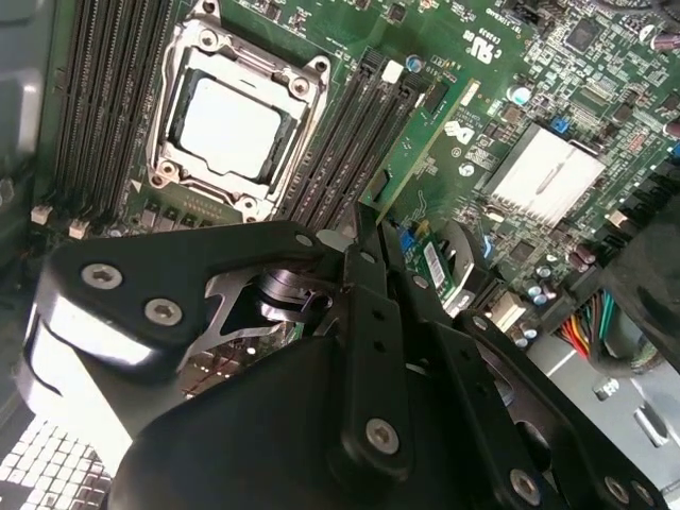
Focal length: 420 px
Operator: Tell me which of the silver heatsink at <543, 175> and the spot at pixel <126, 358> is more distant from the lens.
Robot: The silver heatsink at <543, 175>
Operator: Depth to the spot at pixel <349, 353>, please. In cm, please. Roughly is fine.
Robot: Approximately 8 cm
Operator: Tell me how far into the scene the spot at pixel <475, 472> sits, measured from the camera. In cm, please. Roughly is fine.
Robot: Approximately 7 cm
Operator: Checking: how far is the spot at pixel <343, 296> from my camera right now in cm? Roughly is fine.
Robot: Approximately 11 cm
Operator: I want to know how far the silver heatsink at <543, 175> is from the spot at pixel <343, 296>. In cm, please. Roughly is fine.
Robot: Approximately 16 cm
